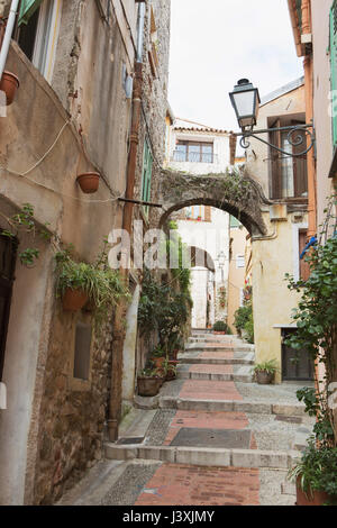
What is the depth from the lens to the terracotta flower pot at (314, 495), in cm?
337.3
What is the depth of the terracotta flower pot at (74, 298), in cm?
390.2
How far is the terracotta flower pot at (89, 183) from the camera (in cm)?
432.8
